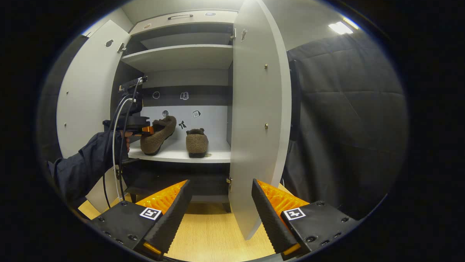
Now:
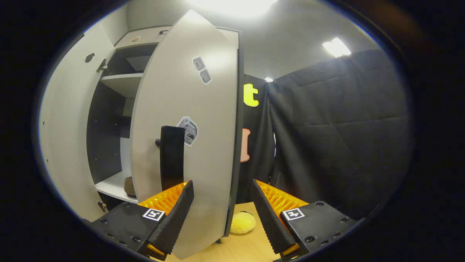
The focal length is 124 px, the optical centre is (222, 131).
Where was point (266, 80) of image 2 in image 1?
hidden
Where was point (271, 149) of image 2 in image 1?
hidden
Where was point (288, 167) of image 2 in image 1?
[303, 135]
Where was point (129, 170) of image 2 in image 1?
hidden
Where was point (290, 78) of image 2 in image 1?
[298, 51]
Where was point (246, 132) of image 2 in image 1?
hidden
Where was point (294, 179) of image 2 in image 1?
[308, 148]
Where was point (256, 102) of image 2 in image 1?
hidden
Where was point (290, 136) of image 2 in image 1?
[303, 104]
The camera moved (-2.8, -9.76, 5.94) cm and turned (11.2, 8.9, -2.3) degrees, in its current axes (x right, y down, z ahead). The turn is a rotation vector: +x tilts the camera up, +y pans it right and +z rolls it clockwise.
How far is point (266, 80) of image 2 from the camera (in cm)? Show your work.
Same point in image 1: hidden, so can't triangulate
Depth by eye ≈ 125.6 cm
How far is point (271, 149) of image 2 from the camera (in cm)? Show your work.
Same point in image 1: hidden, so can't triangulate
Depth by eye ≈ 109.0 cm
